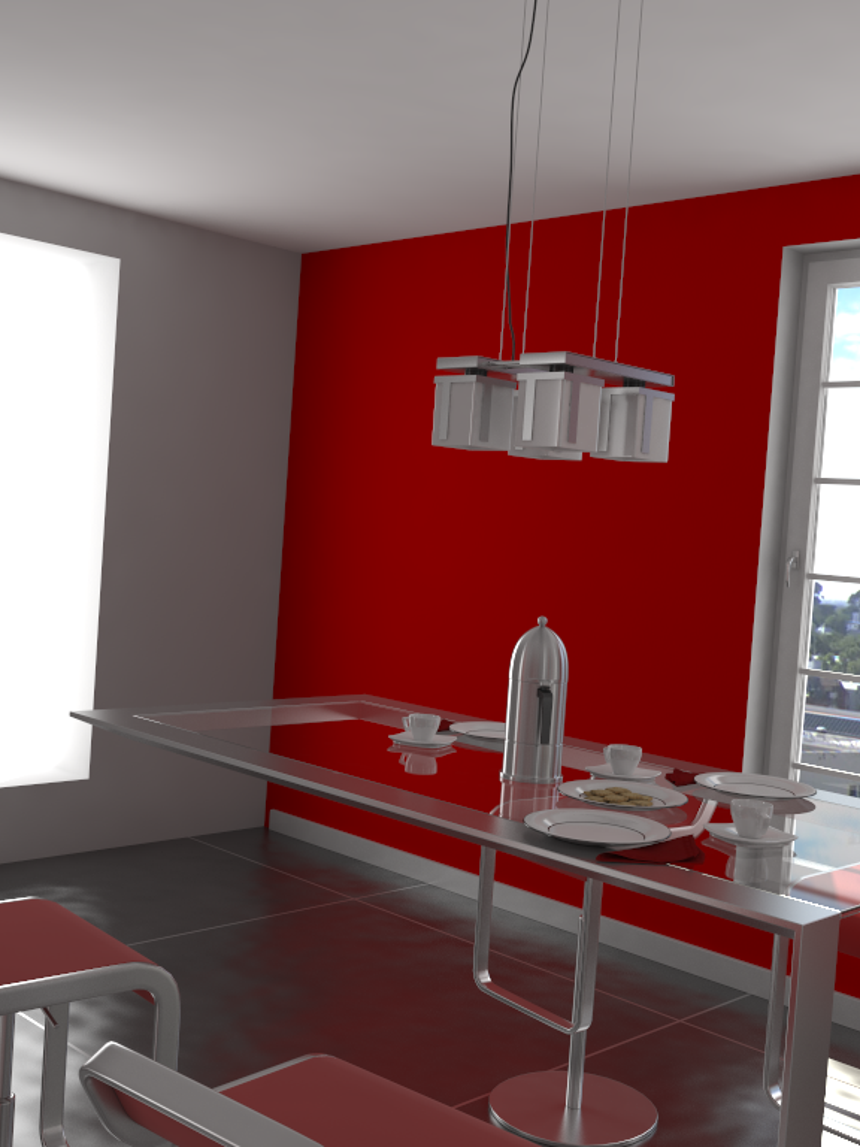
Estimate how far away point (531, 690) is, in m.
2.272
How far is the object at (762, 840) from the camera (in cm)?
197.3
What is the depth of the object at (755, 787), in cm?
235.4
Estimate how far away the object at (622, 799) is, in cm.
218.9
